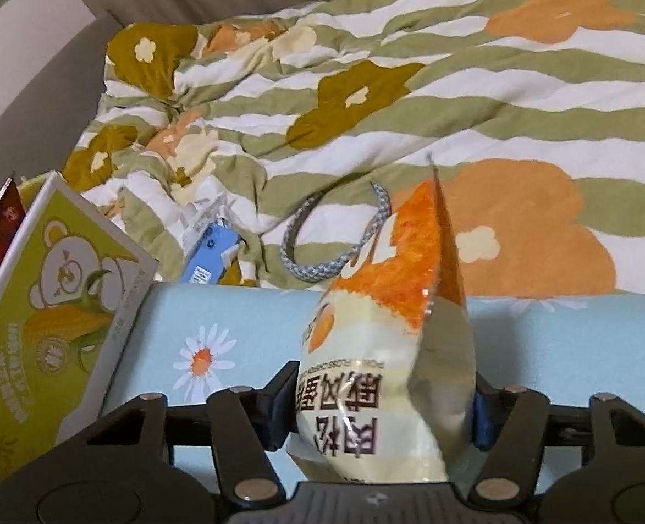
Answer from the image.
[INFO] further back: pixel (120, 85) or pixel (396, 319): Pixel (120, 85).
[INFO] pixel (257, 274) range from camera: 55.2cm.
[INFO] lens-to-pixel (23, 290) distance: 21.2cm.
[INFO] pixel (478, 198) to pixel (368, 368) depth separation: 33.8cm.
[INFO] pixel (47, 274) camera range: 23.0cm.
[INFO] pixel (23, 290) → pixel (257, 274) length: 35.7cm.
